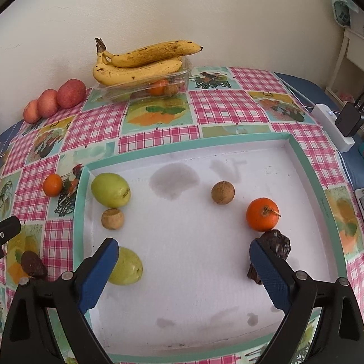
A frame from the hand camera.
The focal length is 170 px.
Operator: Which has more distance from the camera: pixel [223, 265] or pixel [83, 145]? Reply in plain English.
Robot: Of pixel [83, 145] and pixel [223, 265], the more distant from the viewpoint is pixel [83, 145].
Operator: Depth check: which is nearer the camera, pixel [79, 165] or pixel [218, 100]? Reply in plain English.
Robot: Of the two, pixel [79, 165] and pixel [218, 100], the one nearest the camera is pixel [79, 165].
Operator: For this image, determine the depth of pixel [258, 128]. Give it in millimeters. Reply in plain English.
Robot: From where the picture was taken, pixel [258, 128] is about 245 millimeters away.
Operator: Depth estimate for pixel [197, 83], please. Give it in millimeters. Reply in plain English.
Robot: Pixel [197, 83] sits 337 millimeters from the camera.
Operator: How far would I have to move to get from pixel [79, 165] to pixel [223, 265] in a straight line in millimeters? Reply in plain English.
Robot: Straight-line distance, pixel [79, 165] to pixel [223, 265]: 250 millimeters.
